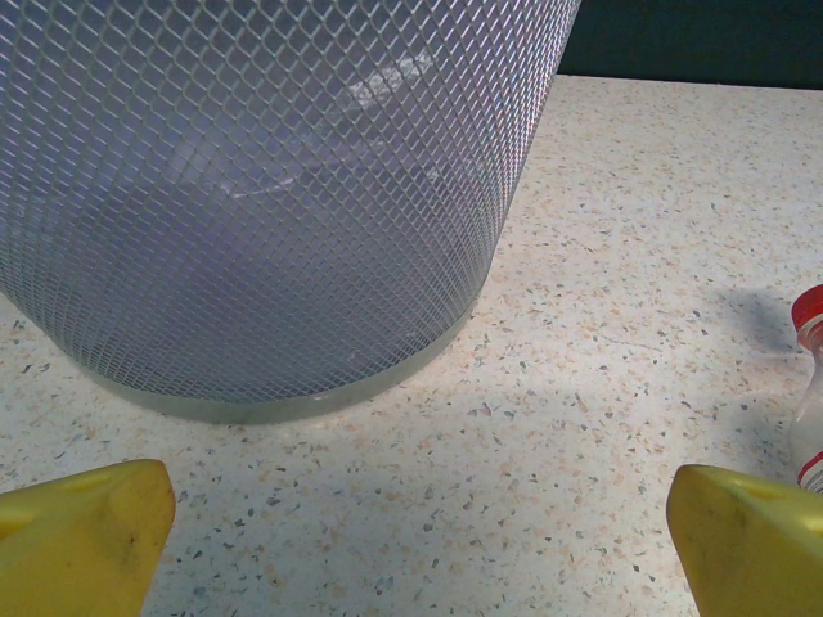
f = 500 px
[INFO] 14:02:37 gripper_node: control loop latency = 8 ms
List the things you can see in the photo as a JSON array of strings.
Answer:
["wire-mesh bin", "bottle with red cap", "yellow gripper fingers", "speckled surface"]
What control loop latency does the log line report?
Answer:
The log reports a control loop latency of 8 ms.
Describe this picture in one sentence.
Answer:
A silver wire-mesh bin stands on a pale speckled surface, with a clear red-capped bottle partly visible at the right and two yellow gripper fingers at the bottom corners.
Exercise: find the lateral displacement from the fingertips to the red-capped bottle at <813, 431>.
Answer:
0.152 m right
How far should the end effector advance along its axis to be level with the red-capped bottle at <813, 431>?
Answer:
~0.083 m
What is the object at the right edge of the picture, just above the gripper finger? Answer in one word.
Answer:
Bottle
